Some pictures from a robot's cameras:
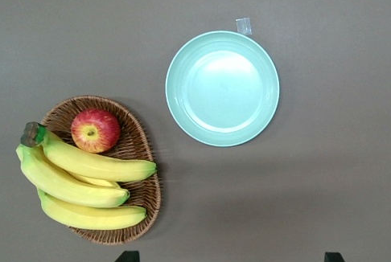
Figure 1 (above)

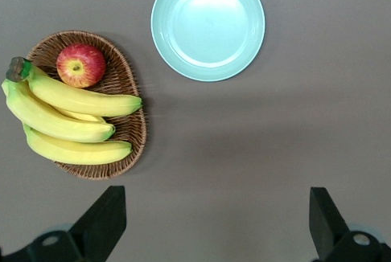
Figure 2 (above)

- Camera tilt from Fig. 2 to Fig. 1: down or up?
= up
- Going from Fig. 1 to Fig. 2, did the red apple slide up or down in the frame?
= up
